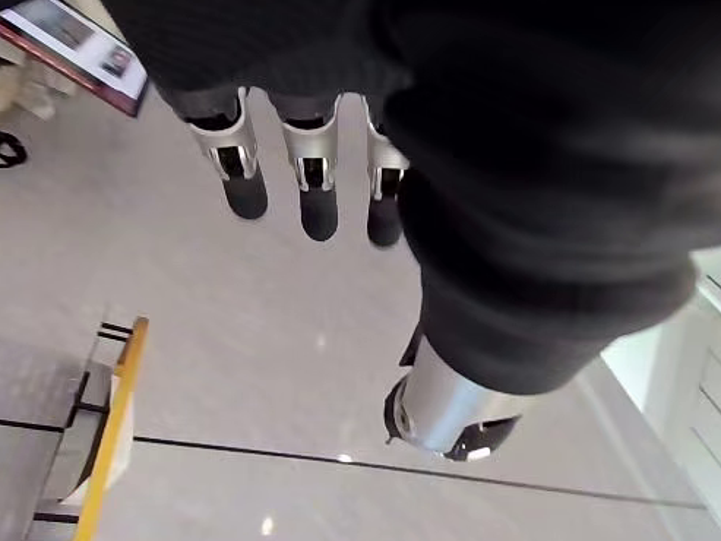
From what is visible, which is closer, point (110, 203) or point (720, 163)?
point (720, 163)

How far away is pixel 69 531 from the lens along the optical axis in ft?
1.44

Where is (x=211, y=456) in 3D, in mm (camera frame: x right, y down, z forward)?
(-194, 244, 574)

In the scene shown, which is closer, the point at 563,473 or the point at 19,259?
the point at 19,259

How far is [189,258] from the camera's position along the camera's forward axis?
80.5 centimetres

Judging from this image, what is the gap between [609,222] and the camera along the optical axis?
0.07 meters

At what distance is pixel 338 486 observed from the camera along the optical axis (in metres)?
0.65

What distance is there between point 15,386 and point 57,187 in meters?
0.38

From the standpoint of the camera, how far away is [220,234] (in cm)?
89.7

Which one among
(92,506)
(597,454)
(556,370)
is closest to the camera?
(556,370)

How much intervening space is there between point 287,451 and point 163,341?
0.800 feet

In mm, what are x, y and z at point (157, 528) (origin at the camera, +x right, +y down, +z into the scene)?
(-223, 284, 483)

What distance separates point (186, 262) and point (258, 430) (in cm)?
33.2

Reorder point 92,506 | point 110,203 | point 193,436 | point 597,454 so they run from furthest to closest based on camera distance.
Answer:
point 597,454, point 110,203, point 193,436, point 92,506

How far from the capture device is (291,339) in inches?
31.61

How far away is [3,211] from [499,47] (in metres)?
0.80

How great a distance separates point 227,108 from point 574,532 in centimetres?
104.6

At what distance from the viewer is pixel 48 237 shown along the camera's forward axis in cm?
67.5

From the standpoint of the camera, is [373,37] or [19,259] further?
[19,259]

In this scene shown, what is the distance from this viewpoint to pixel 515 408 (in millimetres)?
170

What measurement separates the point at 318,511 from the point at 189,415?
22.0cm

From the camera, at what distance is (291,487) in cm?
60.7

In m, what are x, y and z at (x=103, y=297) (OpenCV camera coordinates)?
(-0.372, 0.040, 0.653)
